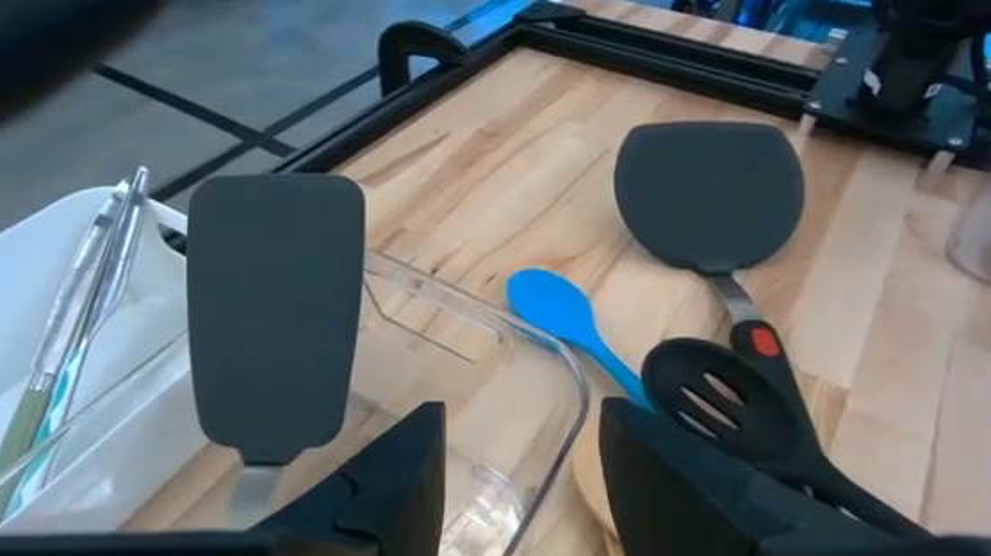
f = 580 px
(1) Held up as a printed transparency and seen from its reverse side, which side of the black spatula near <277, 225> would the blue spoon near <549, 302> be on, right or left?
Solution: left
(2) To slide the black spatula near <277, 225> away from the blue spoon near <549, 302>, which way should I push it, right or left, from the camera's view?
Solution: left
